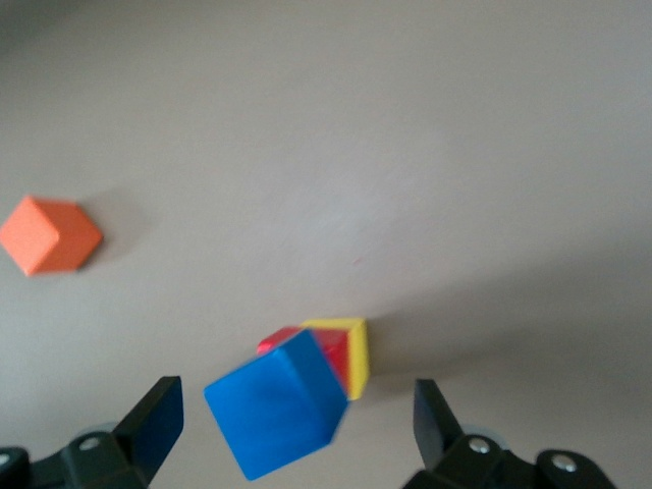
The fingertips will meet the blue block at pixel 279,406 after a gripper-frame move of 0.010 m to the left, 0.010 m down and 0.004 m forward.
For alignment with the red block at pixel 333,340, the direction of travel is right.
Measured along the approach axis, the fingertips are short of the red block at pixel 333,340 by 0.084 m.
